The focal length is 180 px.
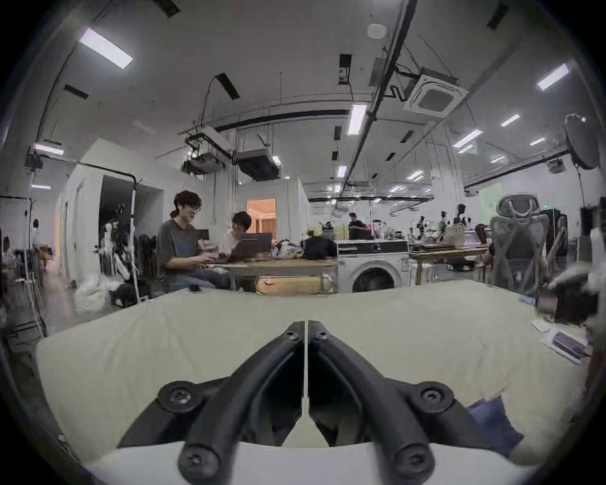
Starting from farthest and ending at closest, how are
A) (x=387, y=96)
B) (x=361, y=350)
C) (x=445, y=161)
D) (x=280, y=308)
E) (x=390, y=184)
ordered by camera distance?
(x=390, y=184)
(x=445, y=161)
(x=387, y=96)
(x=280, y=308)
(x=361, y=350)

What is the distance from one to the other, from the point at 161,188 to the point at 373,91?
5.898m

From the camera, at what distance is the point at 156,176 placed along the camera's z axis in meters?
3.425

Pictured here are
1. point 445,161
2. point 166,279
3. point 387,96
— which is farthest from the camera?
point 445,161

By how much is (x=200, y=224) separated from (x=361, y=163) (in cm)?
770.1

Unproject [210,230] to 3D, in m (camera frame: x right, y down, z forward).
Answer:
(-3.194, -0.417, 5.655)

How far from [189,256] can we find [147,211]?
14.016 feet

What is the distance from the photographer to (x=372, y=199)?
26.530ft

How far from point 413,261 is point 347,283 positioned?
58.0 cm

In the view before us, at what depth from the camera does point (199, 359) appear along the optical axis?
36.1 cm

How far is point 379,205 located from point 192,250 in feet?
26.996

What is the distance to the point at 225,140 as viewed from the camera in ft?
12.503

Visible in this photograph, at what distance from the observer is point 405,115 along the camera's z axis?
4.612 meters

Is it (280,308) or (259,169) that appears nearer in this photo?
(280,308)

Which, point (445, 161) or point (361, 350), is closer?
point (361, 350)

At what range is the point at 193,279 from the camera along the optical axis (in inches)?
46.68

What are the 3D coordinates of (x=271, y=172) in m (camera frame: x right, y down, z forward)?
(-1.095, -2.402, 5.793)

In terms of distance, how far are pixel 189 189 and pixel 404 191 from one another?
9.063 meters

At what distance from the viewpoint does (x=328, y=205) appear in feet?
27.035

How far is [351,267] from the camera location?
1307 mm

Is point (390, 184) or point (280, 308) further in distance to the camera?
point (390, 184)

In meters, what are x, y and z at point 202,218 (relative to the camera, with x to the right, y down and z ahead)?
(-3.285, -0.789, 5.268)

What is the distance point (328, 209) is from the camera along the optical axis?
8.253 metres
